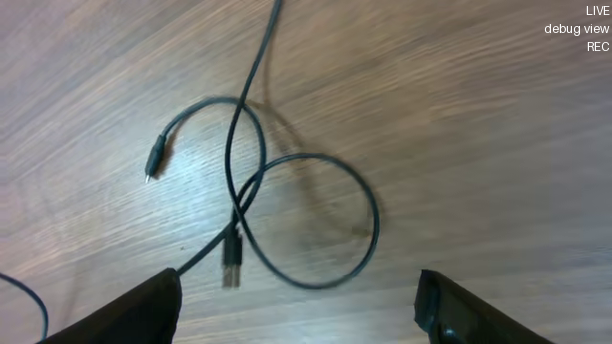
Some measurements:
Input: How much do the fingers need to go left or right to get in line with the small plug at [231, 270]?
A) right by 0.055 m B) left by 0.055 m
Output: B
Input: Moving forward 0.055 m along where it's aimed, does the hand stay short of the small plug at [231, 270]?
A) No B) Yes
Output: B
